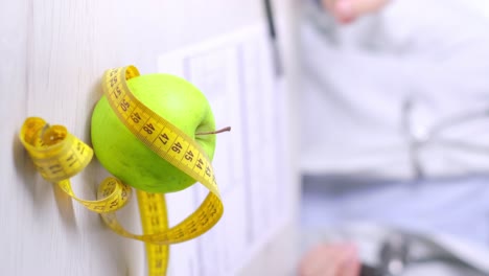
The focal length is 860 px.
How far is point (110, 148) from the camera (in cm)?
55.2
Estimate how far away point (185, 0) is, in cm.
67.8
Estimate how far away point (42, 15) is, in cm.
51.7
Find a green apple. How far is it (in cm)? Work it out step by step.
Position in the image: (139, 155)
Endpoints: (109, 170), (200, 91)
Size in the image = sqrt((200 - 109)**2 + (170 - 91)**2) = 121 px
Real size ~ 7.8 cm
Depth = focal length * real size / size in the image = 860 * 7.8 / 121 = 55.4 cm
